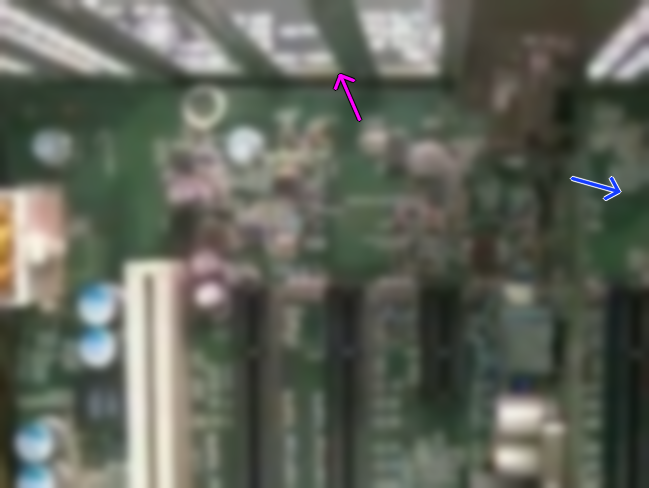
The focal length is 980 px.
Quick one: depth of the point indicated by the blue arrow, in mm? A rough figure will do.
about 210 mm

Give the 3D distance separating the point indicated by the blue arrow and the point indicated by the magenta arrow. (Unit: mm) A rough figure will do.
about 65 mm

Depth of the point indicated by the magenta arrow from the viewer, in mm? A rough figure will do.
about 209 mm

